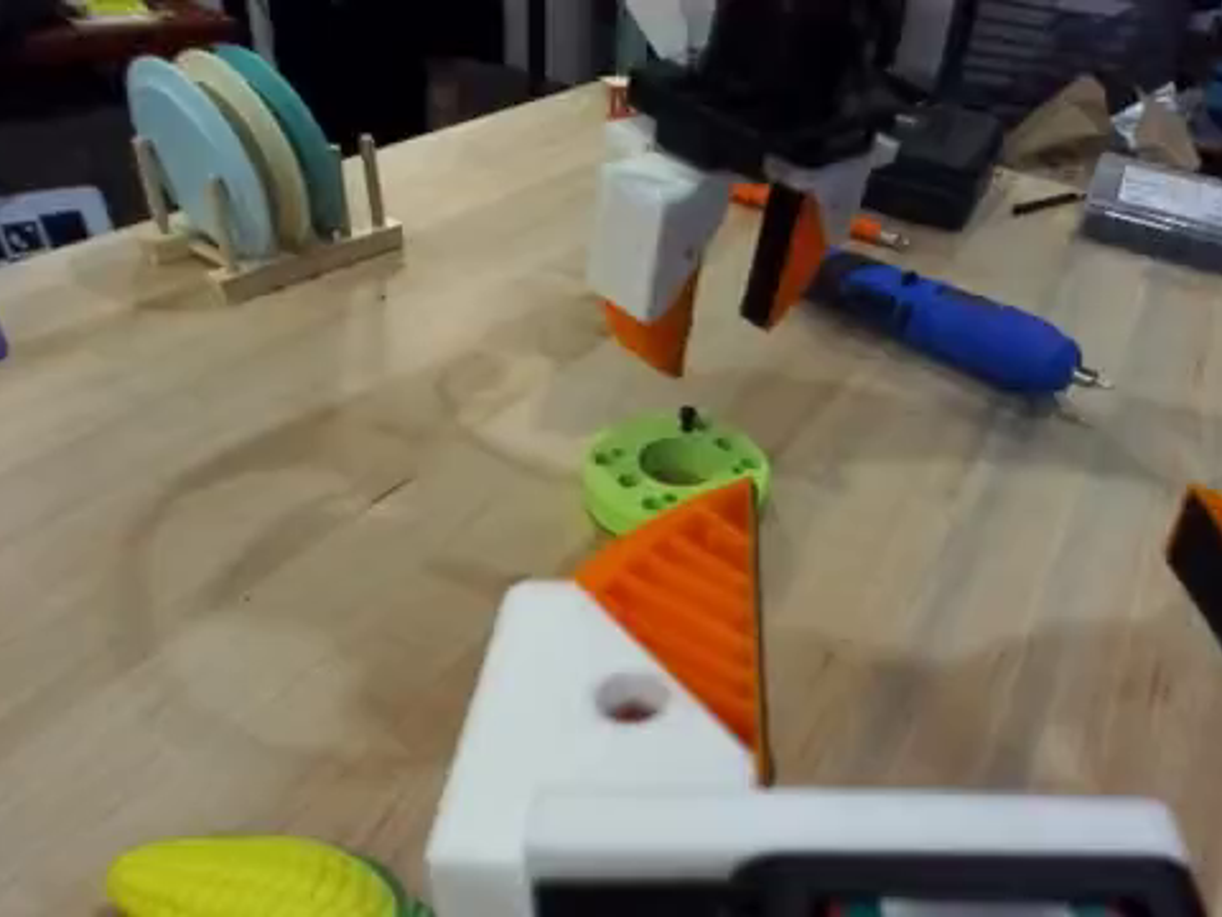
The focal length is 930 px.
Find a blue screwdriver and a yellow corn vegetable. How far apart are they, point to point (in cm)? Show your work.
Blue screwdriver: at (950, 319), depth ≈ 56.4 cm
Yellow corn vegetable: at (253, 880), depth ≈ 24.7 cm
Difference in the image plane ≈ 32.4 cm
Depth difference = 56.4 - 24.7 = 31.7 cm
Straight-line distance = √(difference in the image plane² + depth difference²) = √(32.4² + 31.7²) = 45.3 cm
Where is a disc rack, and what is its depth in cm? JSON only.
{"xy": [314, 261], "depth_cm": 56.9}
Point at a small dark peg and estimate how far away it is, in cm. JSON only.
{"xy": [688, 419], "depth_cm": 45.5}
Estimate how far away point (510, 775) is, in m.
0.117
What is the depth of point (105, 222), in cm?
136.2
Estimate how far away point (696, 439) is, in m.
0.452
